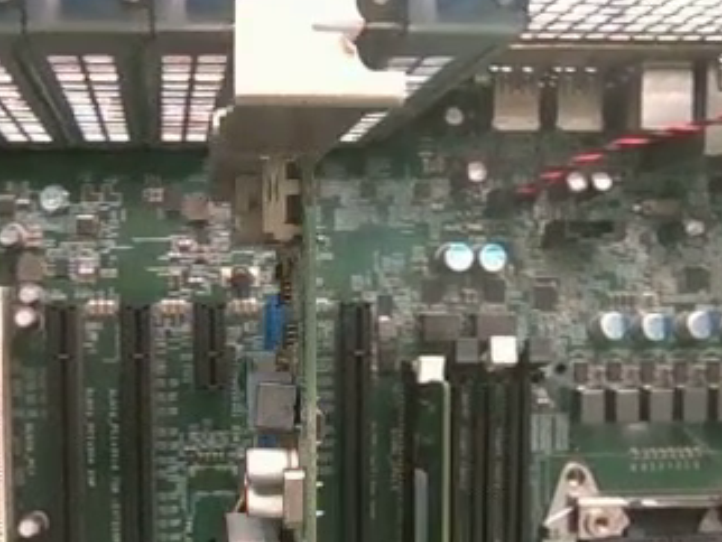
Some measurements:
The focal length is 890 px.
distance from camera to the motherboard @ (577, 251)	27.3 cm.
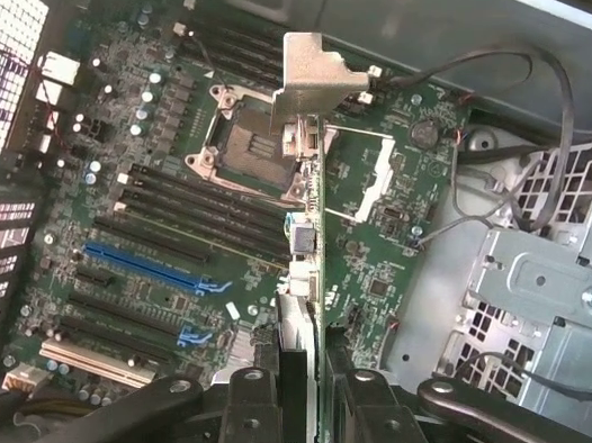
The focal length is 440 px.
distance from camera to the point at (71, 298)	32.6 cm.
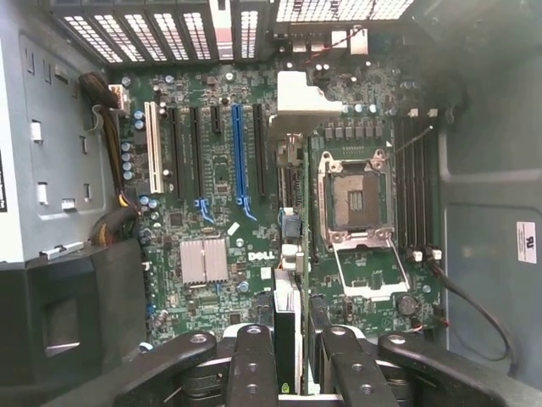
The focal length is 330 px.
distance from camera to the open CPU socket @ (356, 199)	34.2 cm.
